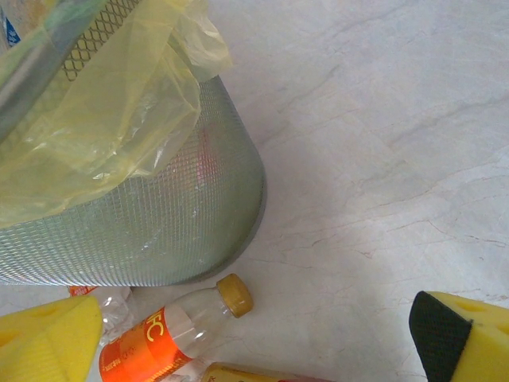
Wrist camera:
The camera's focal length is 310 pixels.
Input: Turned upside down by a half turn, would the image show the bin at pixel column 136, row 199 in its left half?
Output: No.
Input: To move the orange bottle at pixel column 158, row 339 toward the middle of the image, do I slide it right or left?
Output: Right.
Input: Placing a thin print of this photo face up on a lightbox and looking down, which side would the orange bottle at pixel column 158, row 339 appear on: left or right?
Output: Left.
